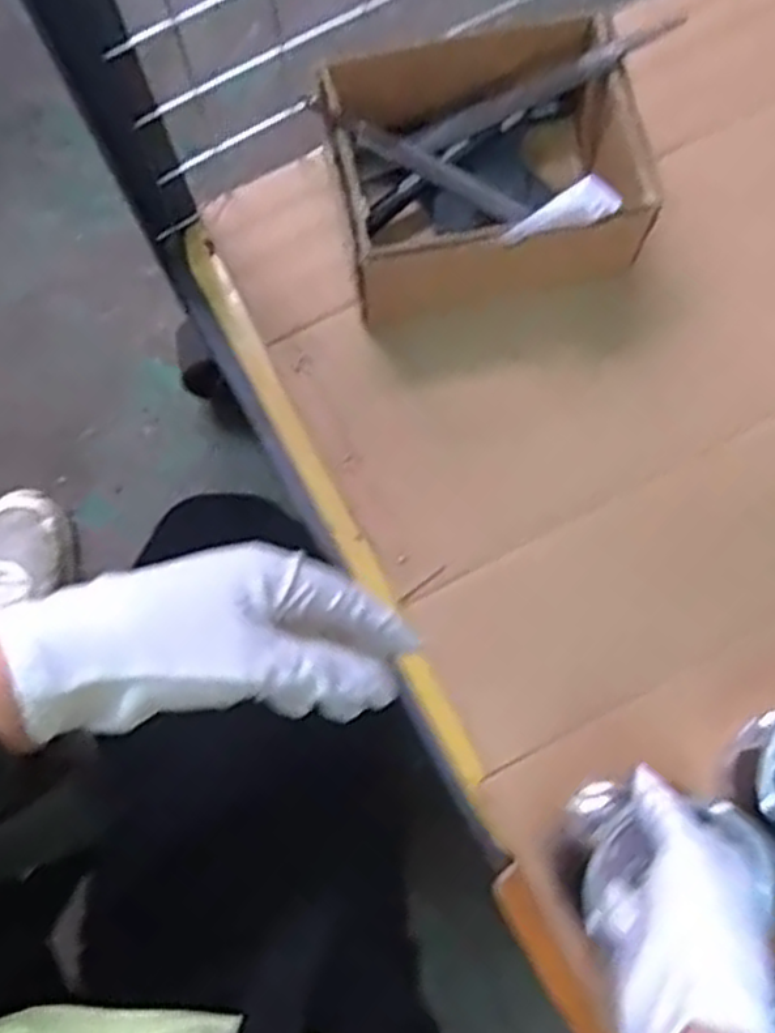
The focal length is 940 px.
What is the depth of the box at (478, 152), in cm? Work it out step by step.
Edges: (317, 101), (683, 20)
True size ≈ 24.9 cm
Size in the image = √((683 − 317)² + (101 − 20)²) = 375 px
Distance from the camera = focal length × true size / size in the image = 940 × 24.9 / 375 = 62.4 cm
